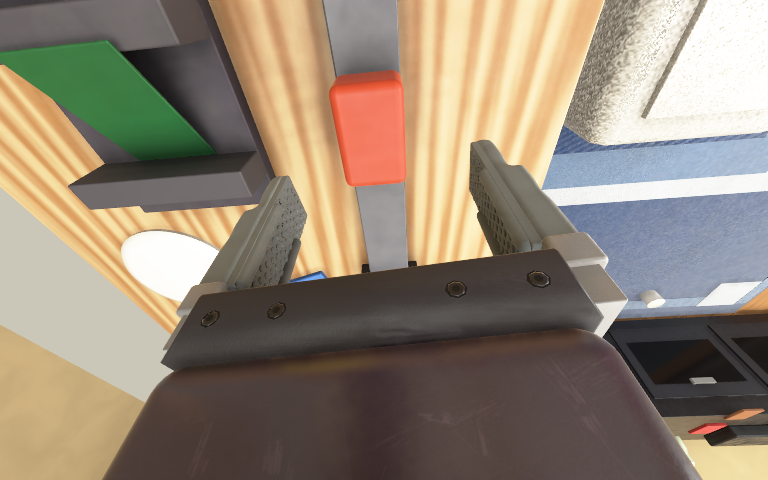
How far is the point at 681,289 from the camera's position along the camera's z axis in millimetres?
1746

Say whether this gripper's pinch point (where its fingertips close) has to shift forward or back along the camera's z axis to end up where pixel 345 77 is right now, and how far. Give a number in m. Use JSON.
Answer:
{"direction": "forward", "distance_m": 0.079}

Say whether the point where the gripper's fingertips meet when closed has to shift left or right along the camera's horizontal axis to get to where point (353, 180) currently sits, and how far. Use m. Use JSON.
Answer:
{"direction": "left", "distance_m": 0.027}

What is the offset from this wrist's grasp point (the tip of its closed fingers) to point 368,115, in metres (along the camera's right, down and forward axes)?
(-0.011, -0.069, 0.071)

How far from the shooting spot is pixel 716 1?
55.8cm

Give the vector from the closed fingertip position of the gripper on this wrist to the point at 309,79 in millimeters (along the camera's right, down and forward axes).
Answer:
(-73, -129, 124)

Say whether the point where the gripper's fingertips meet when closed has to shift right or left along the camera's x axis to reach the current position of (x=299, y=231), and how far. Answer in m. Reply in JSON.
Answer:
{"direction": "left", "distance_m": 0.045}

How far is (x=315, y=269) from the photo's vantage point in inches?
18.06

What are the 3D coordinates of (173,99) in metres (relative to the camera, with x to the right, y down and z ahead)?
(-0.206, -0.137, 0.267)

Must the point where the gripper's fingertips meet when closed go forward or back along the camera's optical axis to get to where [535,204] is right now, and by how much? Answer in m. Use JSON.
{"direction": "back", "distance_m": 0.059}

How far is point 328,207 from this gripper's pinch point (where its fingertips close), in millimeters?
238

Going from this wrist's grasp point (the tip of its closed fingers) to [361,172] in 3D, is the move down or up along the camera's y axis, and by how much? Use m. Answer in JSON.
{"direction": "up", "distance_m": 0.031}

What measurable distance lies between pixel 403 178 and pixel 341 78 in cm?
9.9

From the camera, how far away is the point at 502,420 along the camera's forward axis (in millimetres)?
42

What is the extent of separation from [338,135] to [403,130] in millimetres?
56

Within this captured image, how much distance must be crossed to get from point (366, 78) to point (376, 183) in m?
0.087

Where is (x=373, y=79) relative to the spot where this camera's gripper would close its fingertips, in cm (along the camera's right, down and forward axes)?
(-0.7, -9.4, 6.4)

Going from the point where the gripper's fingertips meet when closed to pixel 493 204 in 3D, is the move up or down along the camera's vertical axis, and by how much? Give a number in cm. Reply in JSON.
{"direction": "down", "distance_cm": 1.8}

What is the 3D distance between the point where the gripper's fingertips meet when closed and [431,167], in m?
0.205

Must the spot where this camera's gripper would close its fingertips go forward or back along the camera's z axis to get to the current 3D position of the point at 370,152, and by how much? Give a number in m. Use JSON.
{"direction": "forward", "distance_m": 0.091}
